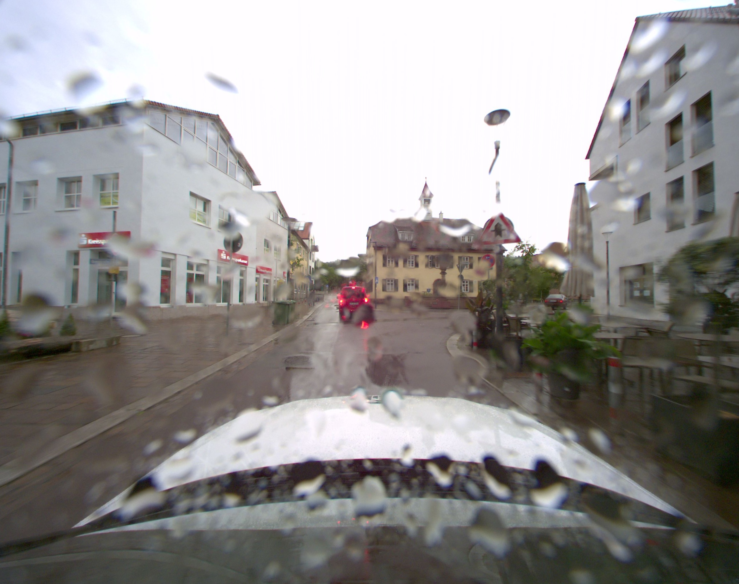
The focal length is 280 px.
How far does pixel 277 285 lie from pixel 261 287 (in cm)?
220

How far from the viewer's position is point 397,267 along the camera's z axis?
3520 centimetres

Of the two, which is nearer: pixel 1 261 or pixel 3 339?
pixel 3 339

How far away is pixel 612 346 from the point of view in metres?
4.19

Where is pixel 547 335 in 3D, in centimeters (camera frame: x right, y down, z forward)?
(248, 64, 396)

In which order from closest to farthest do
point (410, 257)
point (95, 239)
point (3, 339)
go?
point (3, 339) < point (95, 239) < point (410, 257)

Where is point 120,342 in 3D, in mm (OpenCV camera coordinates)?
(-6815, 1393, 7415)

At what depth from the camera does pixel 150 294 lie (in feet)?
41.9

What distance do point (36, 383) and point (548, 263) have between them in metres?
8.84

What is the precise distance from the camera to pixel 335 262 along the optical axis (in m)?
24.3

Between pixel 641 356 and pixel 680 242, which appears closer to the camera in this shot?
pixel 680 242

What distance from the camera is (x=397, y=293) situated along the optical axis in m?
35.0

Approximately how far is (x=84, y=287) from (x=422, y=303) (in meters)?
21.7

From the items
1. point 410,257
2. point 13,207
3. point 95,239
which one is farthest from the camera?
point 410,257

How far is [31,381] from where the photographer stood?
4443 mm

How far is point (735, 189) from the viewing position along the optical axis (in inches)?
406

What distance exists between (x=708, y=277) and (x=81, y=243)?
19.5m

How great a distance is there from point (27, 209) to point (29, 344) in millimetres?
14800

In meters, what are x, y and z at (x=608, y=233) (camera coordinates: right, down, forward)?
(13.98, -3.37, 16.51)

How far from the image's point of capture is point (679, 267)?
2.31 meters

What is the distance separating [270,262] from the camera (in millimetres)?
27874

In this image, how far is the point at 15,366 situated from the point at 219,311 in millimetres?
11971

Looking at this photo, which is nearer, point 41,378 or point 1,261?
point 41,378
